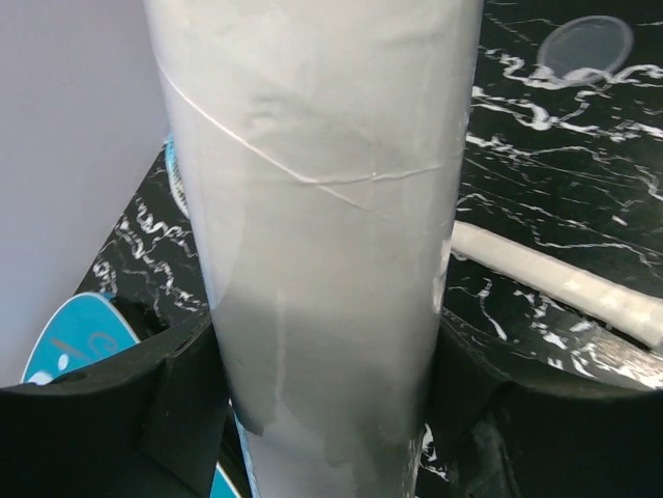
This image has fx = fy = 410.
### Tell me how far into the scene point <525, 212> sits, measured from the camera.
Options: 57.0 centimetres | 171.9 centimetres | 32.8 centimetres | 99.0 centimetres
32.8 centimetres

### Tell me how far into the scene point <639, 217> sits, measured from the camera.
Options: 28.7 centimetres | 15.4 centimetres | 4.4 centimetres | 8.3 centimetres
28.7 centimetres

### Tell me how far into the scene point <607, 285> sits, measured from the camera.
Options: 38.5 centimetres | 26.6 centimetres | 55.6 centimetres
26.6 centimetres

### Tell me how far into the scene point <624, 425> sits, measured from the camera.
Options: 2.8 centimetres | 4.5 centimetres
4.5 centimetres

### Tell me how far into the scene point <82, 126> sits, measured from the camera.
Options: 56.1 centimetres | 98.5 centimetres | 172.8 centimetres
56.1 centimetres

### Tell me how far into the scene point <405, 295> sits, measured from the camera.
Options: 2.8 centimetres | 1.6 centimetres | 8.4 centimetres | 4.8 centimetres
8.4 centimetres

